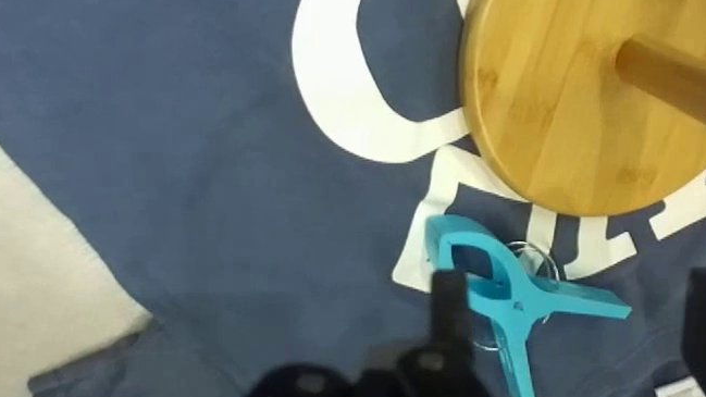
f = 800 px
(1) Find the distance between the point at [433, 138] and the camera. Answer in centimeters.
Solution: 36.3 centimeters.
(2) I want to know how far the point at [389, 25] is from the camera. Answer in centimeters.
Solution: 33.4 centimeters.
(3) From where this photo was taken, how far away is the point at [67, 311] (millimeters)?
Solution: 371 millimeters.
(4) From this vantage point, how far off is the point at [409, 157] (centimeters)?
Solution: 36.4 centimeters.
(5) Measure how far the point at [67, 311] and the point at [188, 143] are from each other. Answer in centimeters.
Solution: 9.9 centimeters.
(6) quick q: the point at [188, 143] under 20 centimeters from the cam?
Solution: No.
